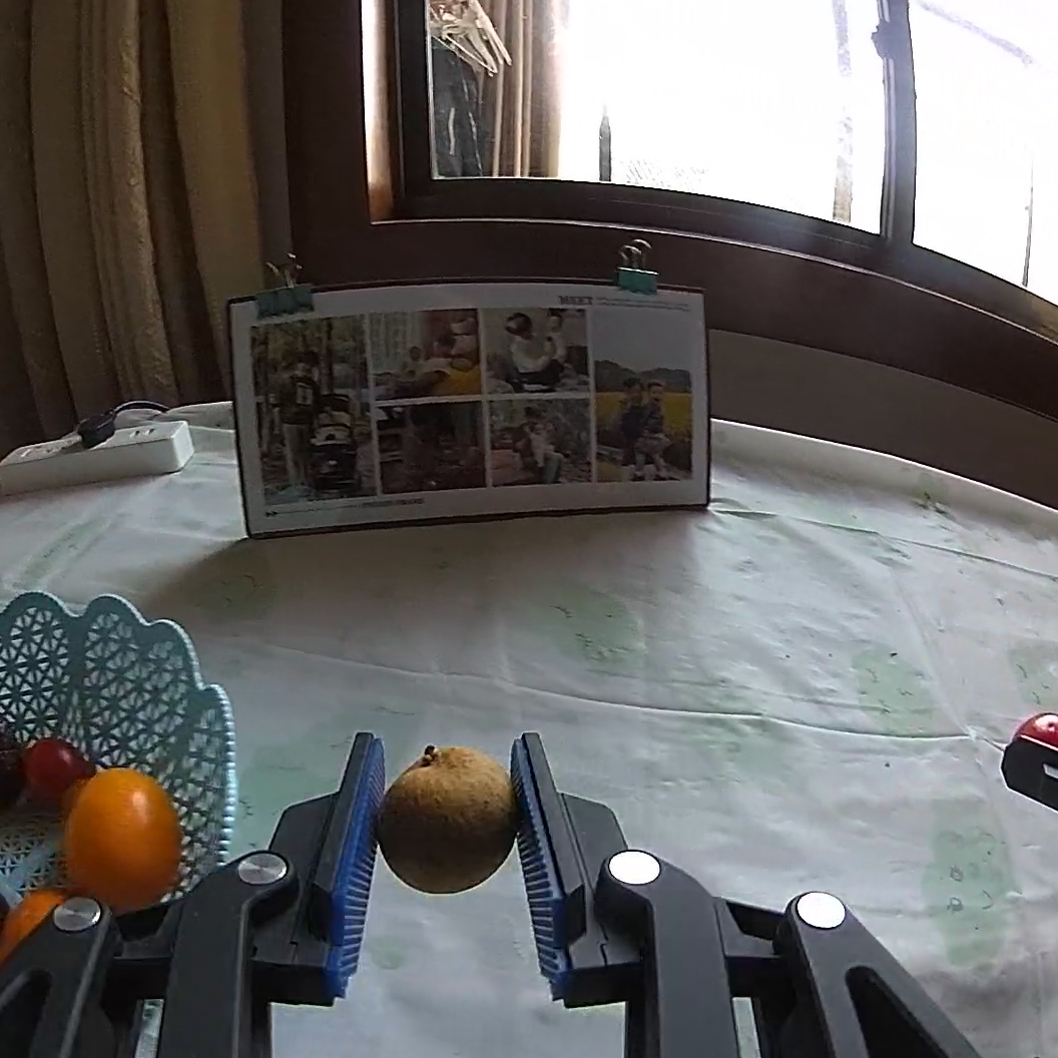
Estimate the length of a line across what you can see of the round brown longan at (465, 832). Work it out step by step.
Physical span ≈ 2.5 cm
Endpoints: (392, 780), (505, 861)
Span in pixels = √((505 − 392)² + (861 − 780)²) = 139 px
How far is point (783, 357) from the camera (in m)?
0.637
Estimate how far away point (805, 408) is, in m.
0.659
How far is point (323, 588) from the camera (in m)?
0.316
